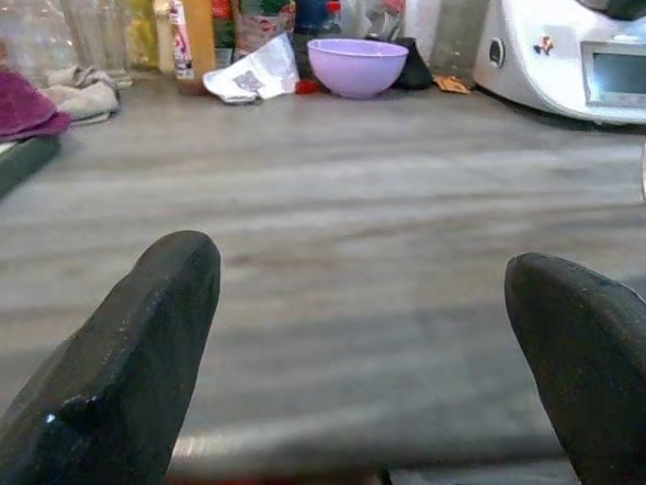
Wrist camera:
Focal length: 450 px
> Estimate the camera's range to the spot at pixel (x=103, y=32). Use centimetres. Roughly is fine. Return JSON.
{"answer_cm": 57}
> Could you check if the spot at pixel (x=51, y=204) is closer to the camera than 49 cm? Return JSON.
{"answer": true}
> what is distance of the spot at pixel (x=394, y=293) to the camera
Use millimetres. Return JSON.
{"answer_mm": 237}
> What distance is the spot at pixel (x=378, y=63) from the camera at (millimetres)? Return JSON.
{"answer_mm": 557}
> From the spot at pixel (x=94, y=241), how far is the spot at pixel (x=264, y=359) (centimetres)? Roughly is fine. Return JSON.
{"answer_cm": 14}
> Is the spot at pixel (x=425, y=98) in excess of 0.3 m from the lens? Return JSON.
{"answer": true}
